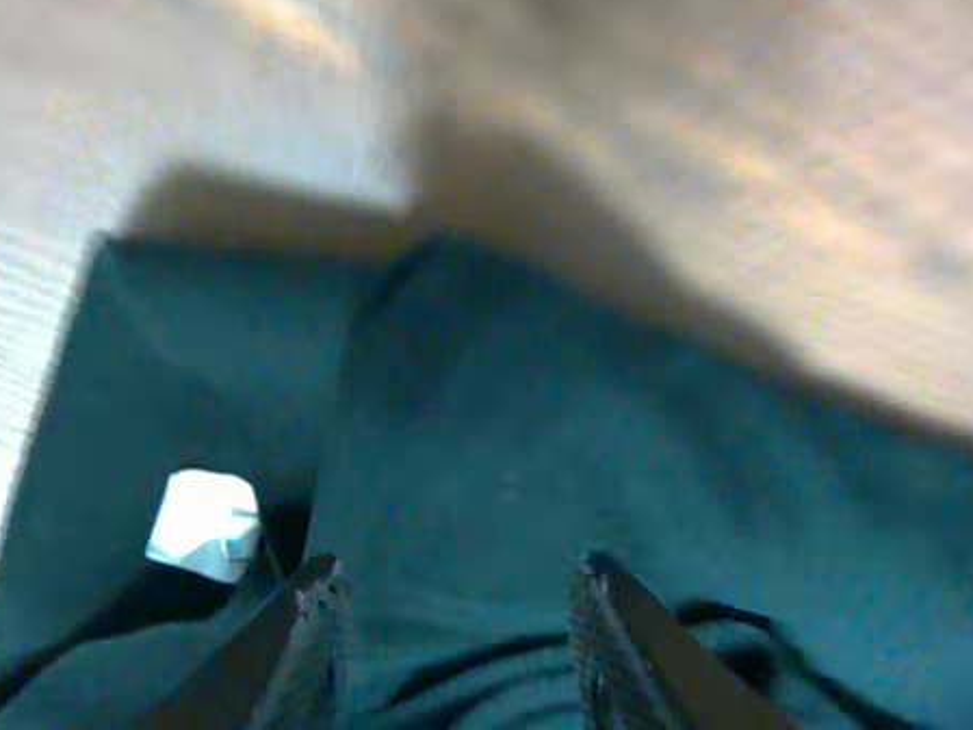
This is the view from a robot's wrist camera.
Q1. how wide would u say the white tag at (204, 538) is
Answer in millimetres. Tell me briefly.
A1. About 28 millimeters across.

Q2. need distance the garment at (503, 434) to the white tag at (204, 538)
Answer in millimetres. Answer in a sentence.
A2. It comes to 98 millimeters.

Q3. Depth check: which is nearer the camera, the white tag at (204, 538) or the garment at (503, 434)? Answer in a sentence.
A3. The garment is nearer the lens.

